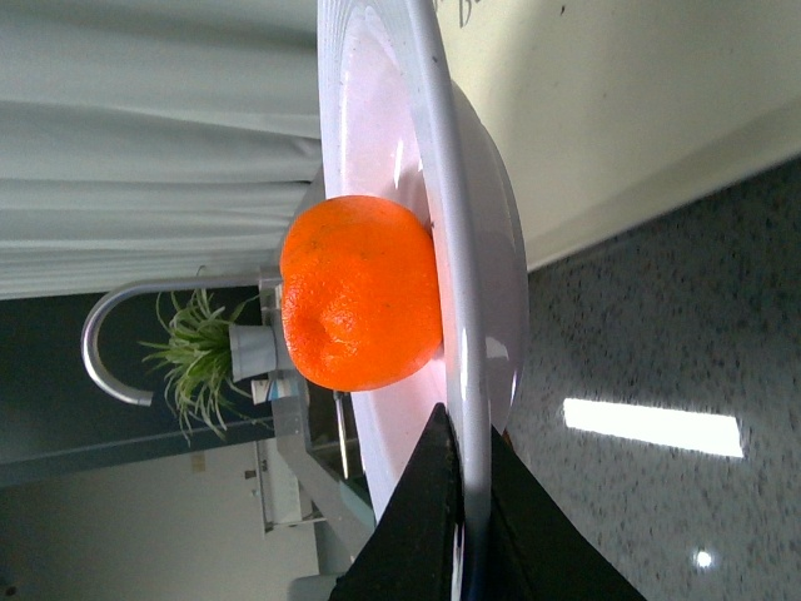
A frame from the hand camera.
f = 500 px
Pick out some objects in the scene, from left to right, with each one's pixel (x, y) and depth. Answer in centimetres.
white curtain: [140, 139]; 58.7 cm
orange fruit: [361, 309]; 13.4 cm

